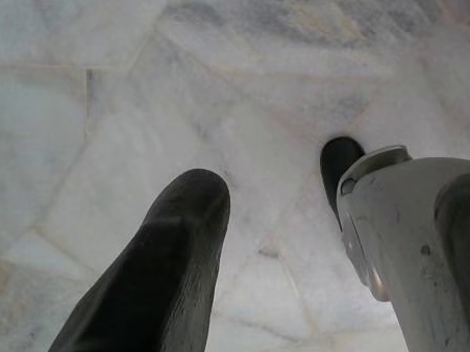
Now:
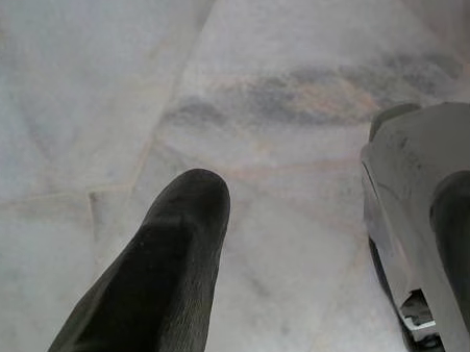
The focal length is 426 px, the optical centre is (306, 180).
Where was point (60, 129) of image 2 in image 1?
[65, 3]
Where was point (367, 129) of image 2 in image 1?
[348, 54]
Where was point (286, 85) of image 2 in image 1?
[283, 0]
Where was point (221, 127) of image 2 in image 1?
[217, 29]
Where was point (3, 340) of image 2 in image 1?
out of view
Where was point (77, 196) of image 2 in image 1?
[75, 70]
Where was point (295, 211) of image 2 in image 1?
[272, 117]
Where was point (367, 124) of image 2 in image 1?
[349, 49]
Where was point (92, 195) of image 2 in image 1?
[89, 72]
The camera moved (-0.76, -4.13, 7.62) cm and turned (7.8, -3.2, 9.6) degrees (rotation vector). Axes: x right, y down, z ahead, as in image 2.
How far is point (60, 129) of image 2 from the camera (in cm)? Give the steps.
In image 1: (65, 3)
Lens distortion: small
Without the rotation = (65, 3) rotated by (-7.8, 3.2, -9.6) degrees = (84, 109)
Shift in x = 84 - 60 = 24 px
Pixels from centre = 84 - 306 = -222 px
Depth = (focal length * move right - pixels from centre * move ahead) / shift = (426 * (-0.76) - (-222) * 7.62) / 24 = (-323.76 - (-1691.64)) / 24 = 1367.88 / 24 = 57.0 cm
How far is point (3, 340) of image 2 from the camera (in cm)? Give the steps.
In image 1: out of view, so can't triangulate
Estimated depth ~ 61.4 cm
